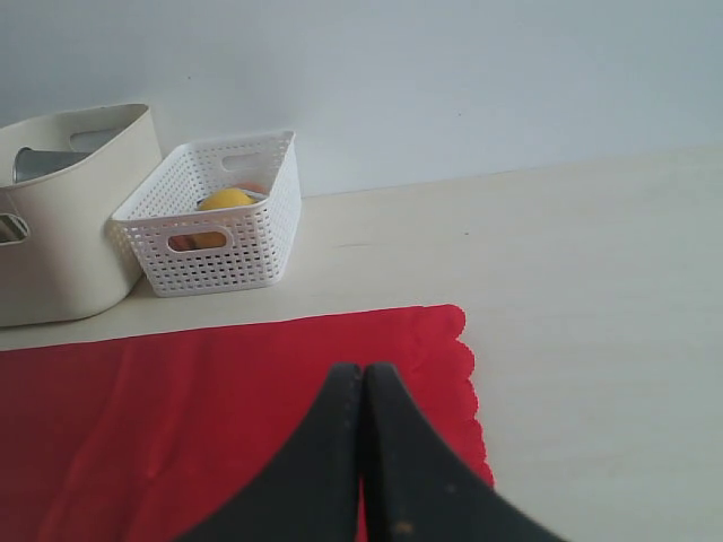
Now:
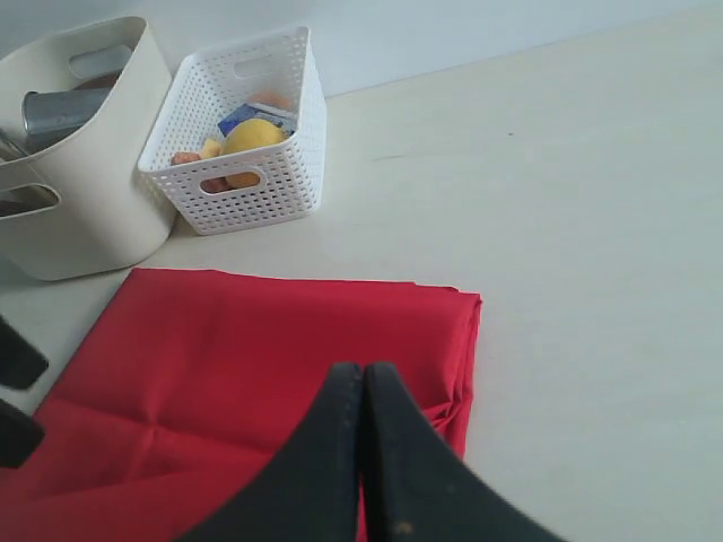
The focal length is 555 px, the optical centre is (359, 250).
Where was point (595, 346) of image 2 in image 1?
[535, 407]
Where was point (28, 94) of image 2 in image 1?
[22, 149]
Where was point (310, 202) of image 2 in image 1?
[272, 272]
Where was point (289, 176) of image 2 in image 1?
[255, 241]
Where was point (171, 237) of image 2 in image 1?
[129, 297]
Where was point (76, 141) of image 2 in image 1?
[56, 180]
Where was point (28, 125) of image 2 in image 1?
[17, 176]
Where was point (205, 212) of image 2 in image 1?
[167, 271]
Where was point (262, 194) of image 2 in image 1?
[227, 257]
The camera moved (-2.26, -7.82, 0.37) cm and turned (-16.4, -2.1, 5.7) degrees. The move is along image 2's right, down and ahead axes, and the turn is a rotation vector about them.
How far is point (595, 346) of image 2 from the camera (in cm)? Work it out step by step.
Same point in image 1: (535, 407)
Lens distortion: small
Corrected for the turn = (535, 407) rotated by (16.4, 2.1, -5.7) degrees = (558, 227)
Parallax in y = 227 - 346 = -119 px
Pixels from centre = 227 - 250 = -23 px
Depth = (focal length * move down - pixels from centre * move ahead) / parallax = (555 * (-7.82) - (-23) * 0.37) / (-119) = (-4340.1 - (-8.51)) / (-119) = -4331.59 / (-119) = 36.4 cm
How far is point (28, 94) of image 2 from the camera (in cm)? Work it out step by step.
Same point in image 1: (22, 149)
Lens distortion: small
Corrected for the turn = (22, 149) rotated by (16.4, 2.1, -5.7) degrees = (4, 13)
Parallax in y = 13 - 94 = -81 px
Pixels from centre = 13 - 250 = -237 px
Depth = (focal length * move down - pixels from centre * move ahead) / parallax = (555 * (-7.82) - (-237) * 0.37) / (-81) = (-4340.1 - (-87.69)) / (-81) = -4252.41 / (-81) = 52.5 cm
